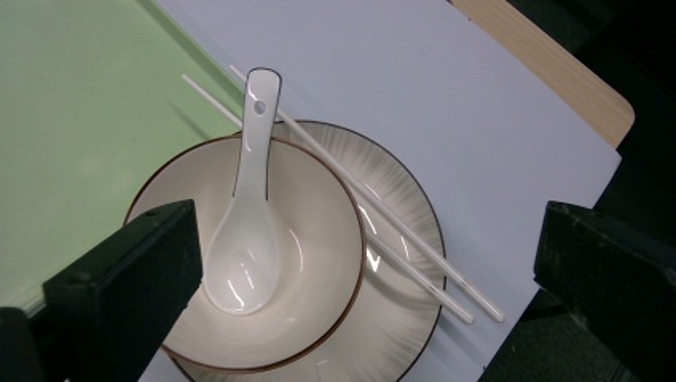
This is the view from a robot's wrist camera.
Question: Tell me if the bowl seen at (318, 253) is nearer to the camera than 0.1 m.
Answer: No

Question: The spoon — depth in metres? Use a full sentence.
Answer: From the lens, the spoon is about 0.190 m away.

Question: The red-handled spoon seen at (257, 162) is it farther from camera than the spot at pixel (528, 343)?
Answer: This image doesn't seem to have a red-handled spoon in it.

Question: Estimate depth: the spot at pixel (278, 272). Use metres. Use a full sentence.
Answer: The depth at the spot at pixel (278, 272) is 0.206 m.

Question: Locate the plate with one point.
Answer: (399, 239)

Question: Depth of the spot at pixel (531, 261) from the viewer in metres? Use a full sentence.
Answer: From the lens, the spot at pixel (531, 261) is about 0.267 m away.

